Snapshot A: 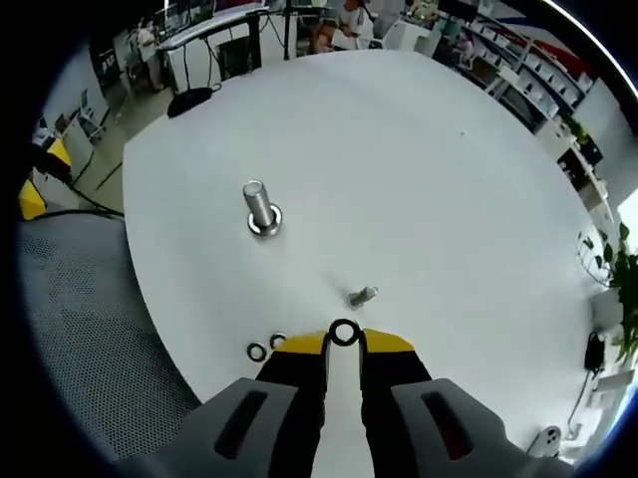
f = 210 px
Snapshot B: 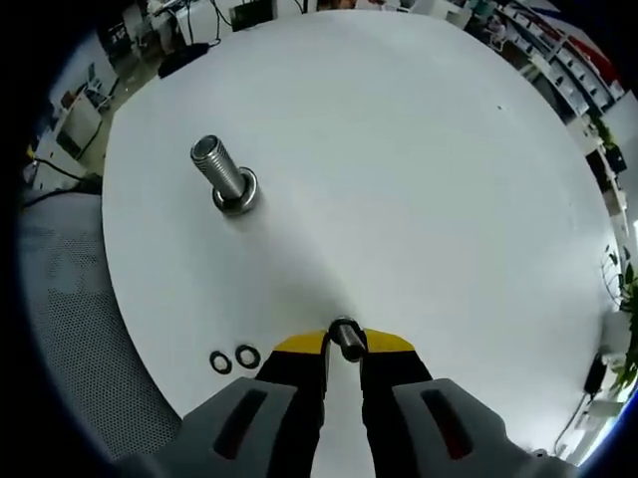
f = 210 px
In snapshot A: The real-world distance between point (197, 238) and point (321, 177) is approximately 6.5 in.
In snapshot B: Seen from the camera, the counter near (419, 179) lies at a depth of 6.7 in.
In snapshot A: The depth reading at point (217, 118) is 11.7 in.
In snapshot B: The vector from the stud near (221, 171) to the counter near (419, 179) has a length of 6.1 in.
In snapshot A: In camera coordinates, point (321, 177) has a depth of 10.0 in.
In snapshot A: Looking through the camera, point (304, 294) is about 7.7 in away.
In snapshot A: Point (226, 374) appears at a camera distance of 6.1 in.
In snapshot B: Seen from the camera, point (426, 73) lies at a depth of 9.0 in.
